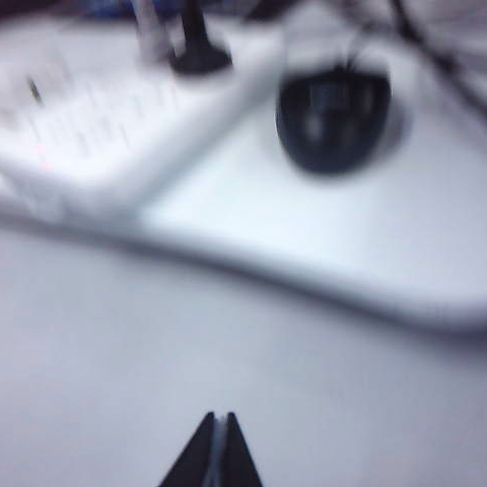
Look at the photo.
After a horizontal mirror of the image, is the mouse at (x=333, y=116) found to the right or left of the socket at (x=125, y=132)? left
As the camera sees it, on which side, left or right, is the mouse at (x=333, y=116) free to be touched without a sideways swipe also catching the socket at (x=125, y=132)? right
